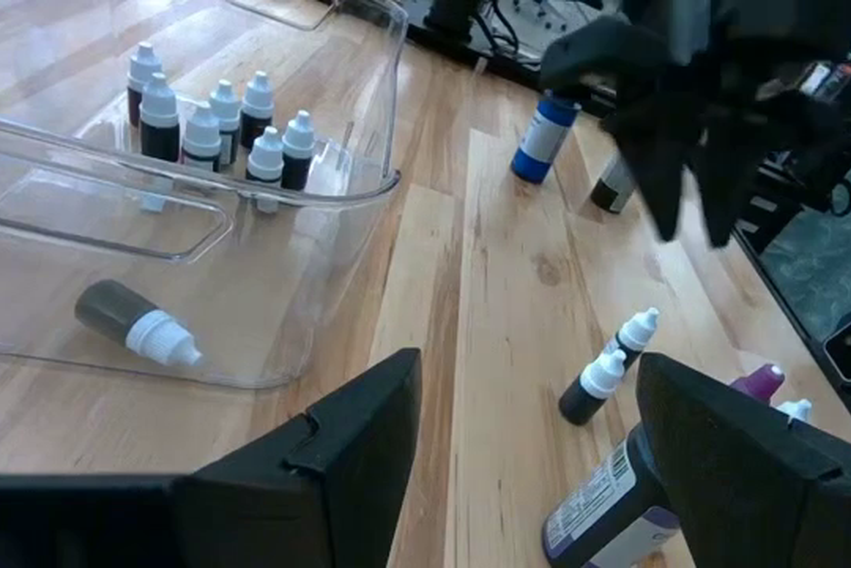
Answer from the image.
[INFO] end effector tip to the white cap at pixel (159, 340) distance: 159 millimeters.
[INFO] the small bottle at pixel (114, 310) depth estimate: 191 millimeters.
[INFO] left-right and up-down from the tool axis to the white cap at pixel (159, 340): 137 millimeters to the left and 28 millimeters down.
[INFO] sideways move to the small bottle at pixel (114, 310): 154 millimeters to the left.
